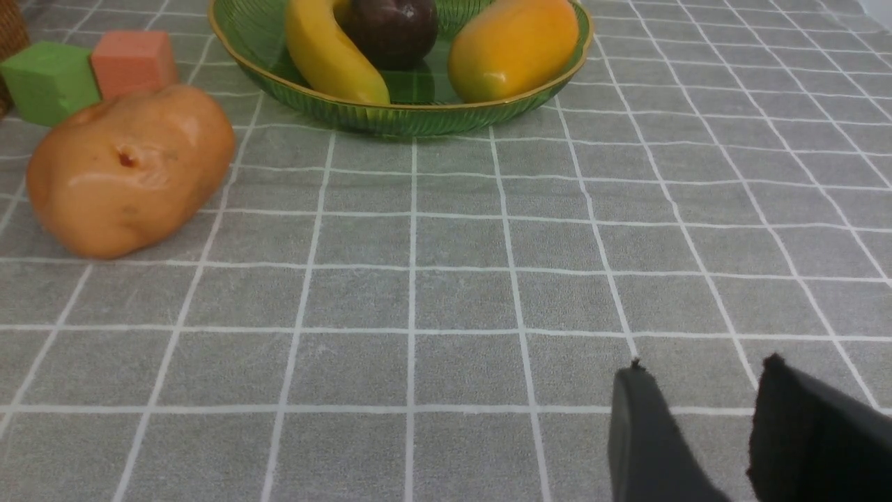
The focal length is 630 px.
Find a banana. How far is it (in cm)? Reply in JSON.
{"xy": [336, 68], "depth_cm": 37.8}
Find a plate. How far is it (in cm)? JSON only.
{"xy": [426, 112], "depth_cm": 35.4}
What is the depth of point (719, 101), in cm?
44.5
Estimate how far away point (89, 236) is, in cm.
27.0
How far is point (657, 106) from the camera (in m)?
0.43
